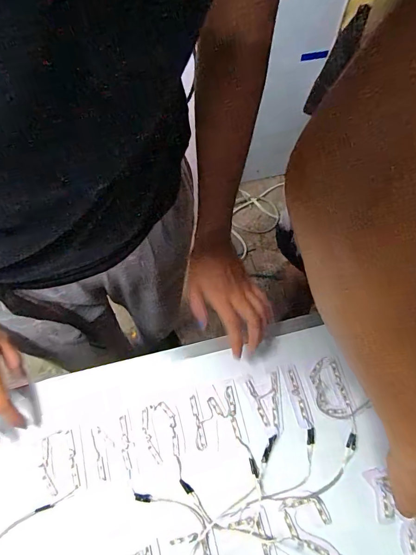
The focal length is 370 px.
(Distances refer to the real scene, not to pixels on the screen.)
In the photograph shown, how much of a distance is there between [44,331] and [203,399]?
233 millimetres

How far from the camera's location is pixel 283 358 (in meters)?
0.502

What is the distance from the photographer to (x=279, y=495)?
1.458ft

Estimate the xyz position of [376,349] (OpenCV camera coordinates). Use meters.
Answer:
(0.127, 0.054, 0.276)

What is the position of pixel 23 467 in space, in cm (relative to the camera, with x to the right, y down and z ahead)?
(-22.1, 22.8, 44.0)

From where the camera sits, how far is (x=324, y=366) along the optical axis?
497 millimetres

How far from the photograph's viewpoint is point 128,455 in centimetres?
45.2

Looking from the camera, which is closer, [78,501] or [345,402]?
[78,501]

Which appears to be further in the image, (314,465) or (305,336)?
(305,336)

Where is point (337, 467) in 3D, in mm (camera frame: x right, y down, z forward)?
(162, 238, 460)

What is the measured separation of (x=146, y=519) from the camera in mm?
428

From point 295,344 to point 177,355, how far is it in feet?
0.536

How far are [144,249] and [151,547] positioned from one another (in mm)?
343

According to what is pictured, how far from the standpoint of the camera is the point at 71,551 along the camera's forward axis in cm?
41.4

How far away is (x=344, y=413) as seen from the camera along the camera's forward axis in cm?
47.9

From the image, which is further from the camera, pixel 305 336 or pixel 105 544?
pixel 305 336

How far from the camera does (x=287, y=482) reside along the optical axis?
44.9cm

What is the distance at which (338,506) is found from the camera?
1.456 ft

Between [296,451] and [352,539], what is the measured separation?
4.38 inches

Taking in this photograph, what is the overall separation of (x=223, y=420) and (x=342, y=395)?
0.161 meters

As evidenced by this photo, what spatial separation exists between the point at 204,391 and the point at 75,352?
22.3 centimetres
